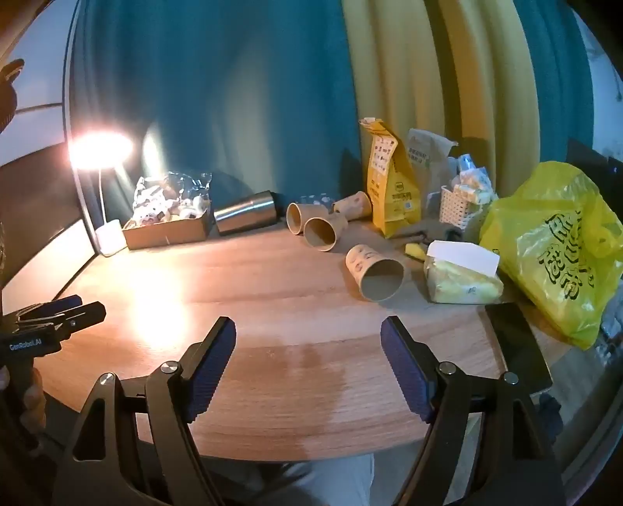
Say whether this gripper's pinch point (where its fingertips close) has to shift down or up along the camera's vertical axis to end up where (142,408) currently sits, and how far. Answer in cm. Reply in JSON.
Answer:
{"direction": "down", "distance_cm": 1.7}

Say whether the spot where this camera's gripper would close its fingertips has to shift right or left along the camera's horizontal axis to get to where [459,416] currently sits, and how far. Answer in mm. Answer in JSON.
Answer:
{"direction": "right", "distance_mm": 43}

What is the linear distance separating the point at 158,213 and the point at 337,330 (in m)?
0.515

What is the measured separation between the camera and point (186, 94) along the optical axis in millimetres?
456

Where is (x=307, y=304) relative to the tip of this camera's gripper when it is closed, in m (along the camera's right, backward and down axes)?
(-0.004, -0.224, 0.036)

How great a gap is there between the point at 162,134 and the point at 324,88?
0.445 metres

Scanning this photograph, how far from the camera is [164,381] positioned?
6.2 cm

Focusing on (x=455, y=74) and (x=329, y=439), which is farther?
(x=455, y=74)

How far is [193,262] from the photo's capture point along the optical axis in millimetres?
474

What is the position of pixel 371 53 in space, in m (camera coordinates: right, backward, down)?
(0.162, -0.446, -0.527)

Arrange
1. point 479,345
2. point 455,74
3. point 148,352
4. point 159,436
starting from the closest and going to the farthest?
point 159,436
point 479,345
point 148,352
point 455,74

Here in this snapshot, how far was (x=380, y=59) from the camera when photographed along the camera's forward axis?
0.451 m

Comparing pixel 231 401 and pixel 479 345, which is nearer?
pixel 231 401

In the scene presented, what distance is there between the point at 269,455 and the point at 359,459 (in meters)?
0.085

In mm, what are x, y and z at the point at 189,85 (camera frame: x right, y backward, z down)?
(-308, -444, -437)

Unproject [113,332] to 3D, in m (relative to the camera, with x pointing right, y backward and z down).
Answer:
(-0.330, -0.289, 0.129)

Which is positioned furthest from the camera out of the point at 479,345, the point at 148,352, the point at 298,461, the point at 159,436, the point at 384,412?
the point at 148,352

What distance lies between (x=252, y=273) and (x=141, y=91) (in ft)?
1.925

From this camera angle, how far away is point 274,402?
0.218 metres

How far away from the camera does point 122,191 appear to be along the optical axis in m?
0.533

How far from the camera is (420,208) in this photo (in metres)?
0.478

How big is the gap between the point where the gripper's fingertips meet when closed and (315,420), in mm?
146

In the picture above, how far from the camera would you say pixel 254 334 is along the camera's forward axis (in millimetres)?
307

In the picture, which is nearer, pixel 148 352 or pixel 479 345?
pixel 479 345

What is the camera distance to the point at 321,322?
0.321 meters

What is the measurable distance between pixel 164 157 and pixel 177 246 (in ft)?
0.840

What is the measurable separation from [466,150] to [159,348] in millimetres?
832
